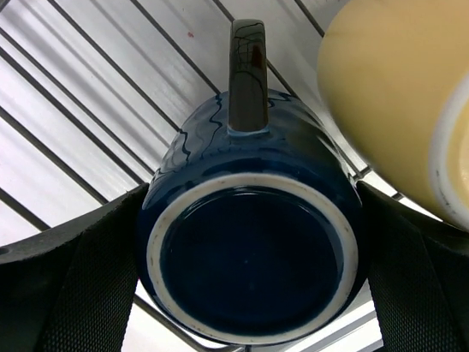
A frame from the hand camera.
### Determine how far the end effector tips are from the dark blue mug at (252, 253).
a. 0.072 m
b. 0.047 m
b

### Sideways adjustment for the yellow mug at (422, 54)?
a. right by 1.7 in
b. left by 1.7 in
a

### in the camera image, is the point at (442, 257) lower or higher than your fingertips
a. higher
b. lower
b

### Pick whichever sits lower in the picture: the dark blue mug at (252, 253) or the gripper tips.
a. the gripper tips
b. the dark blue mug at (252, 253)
b

